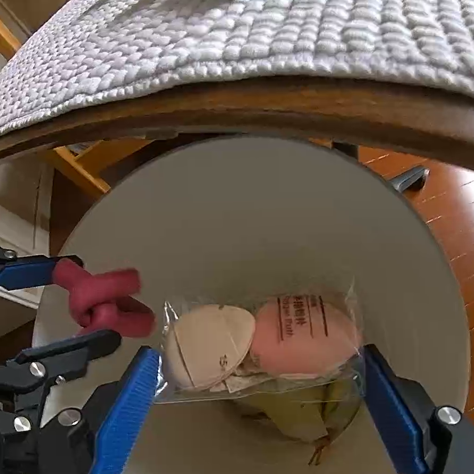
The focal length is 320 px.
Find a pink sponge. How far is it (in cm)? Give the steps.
Position in the image: (260, 344)
Endpoints: (254, 334), (361, 340)
Span in the image = √((361 − 254)² + (340 − 334)²) = 107 px
True span ≈ 3.6 cm
Depth = focal length × true span ÷ span in the image = 320 × 3.6 ÷ 107 = 10.8 cm
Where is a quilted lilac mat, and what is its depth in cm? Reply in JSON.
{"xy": [355, 34], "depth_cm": 9.0}
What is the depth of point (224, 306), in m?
0.115
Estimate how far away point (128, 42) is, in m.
0.133
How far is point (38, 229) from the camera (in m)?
1.201
